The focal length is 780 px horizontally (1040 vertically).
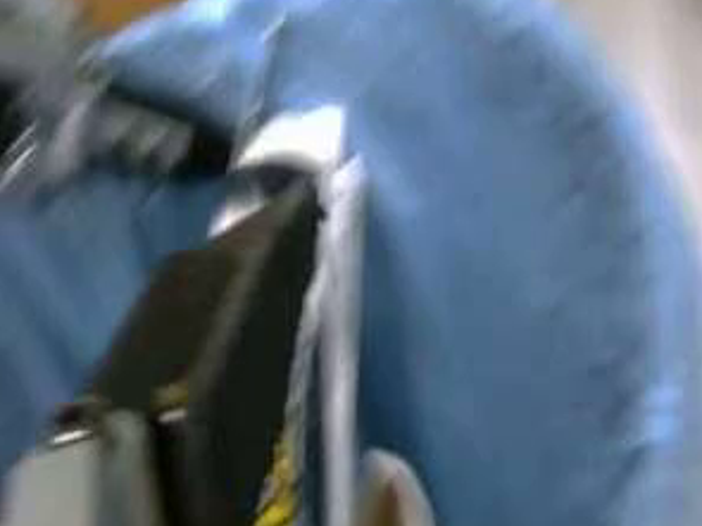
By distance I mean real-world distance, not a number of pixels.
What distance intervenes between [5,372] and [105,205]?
0.050 m

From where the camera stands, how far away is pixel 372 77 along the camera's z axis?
248 mm

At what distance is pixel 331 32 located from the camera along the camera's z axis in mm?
254

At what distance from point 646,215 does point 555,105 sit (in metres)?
0.037

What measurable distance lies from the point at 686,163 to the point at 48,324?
1.174 feet

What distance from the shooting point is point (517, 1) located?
0.671 feet

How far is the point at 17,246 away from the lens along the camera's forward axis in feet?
0.875

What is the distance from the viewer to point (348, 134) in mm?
258

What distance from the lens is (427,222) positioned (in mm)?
244

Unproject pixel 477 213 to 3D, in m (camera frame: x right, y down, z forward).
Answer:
(0.038, -0.011, 0.228)

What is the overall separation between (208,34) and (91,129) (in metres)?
0.043

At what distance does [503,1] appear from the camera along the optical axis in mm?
207

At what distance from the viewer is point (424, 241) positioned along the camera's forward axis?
9.73 inches

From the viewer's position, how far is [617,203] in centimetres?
18.1

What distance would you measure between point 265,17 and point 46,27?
6.5 cm

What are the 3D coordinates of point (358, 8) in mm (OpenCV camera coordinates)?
(3, -61, 245)

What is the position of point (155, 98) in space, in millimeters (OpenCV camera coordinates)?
(-63, -41, 269)
